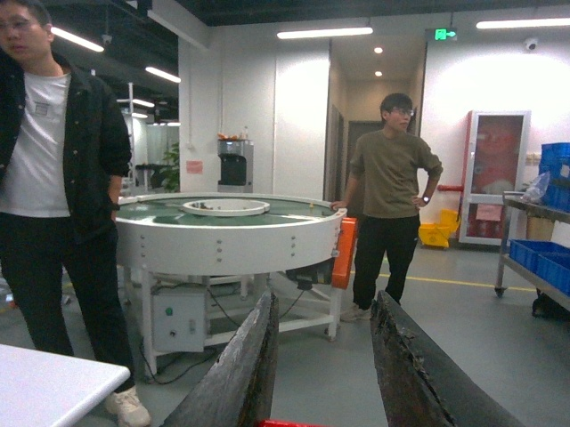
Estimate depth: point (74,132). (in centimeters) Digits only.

132

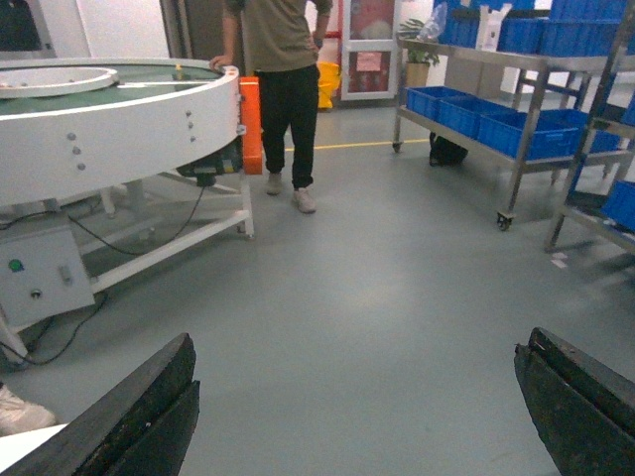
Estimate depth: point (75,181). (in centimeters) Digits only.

116

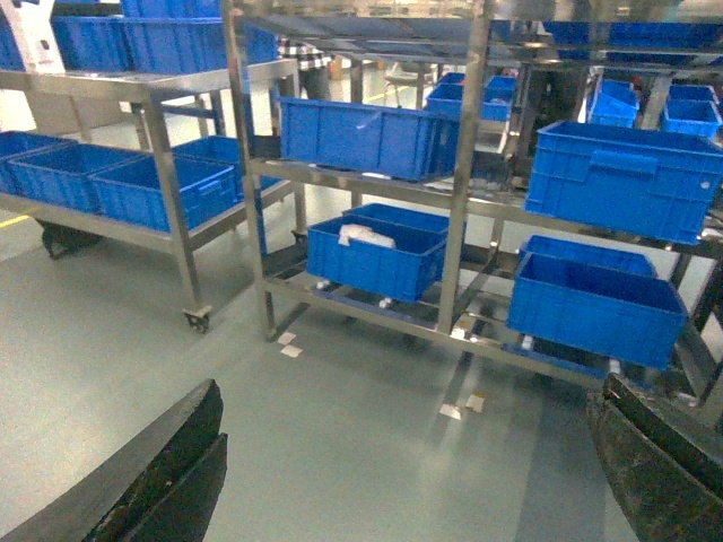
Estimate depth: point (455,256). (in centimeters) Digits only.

117

